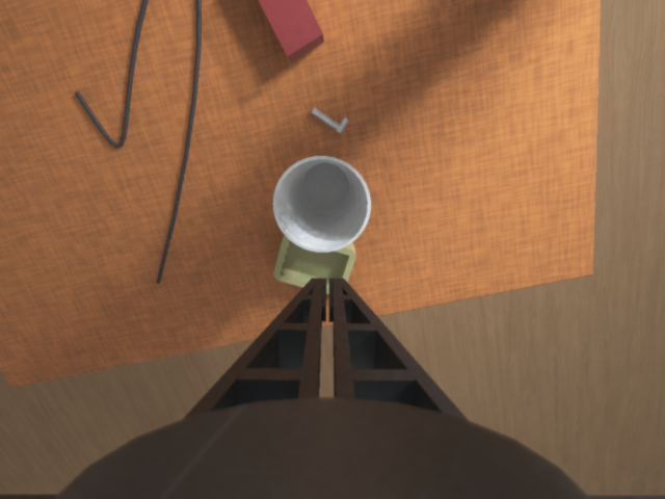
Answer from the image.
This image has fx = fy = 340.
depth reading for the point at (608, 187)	1251 mm
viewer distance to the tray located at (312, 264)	455 mm
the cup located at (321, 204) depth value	426 mm
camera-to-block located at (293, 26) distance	337 mm
